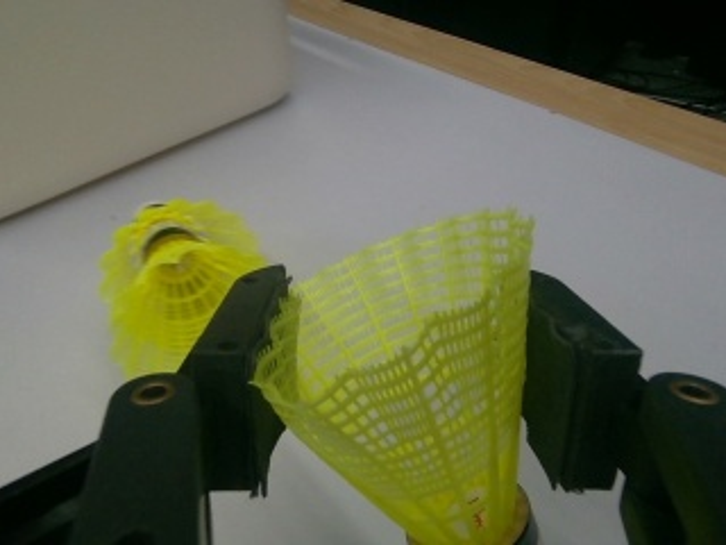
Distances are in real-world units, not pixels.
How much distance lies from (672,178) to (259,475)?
11.27 inches

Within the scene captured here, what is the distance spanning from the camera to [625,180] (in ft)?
0.908

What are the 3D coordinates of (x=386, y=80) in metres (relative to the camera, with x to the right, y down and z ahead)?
(0.018, -0.145, 0.373)

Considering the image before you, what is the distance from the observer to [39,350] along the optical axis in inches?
8.44

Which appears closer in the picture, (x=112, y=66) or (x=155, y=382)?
(x=155, y=382)

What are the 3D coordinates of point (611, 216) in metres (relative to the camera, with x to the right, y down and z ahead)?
(0.128, -0.029, 0.257)

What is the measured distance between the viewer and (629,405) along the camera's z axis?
73mm

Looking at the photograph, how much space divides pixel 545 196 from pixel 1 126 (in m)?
0.287

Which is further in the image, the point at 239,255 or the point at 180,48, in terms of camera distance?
the point at 180,48

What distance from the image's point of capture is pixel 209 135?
1.084 feet

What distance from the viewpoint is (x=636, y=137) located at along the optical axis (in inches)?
13.07

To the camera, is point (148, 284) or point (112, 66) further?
point (112, 66)

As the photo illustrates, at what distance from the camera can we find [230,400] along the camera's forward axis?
0.074m

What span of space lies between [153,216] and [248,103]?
0.487 ft

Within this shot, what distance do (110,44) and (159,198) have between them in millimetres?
84

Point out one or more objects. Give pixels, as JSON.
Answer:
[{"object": "yellow shuttlecock", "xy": [418, 375]}]

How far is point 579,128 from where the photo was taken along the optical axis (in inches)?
12.36

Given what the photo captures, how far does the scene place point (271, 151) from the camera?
315 mm
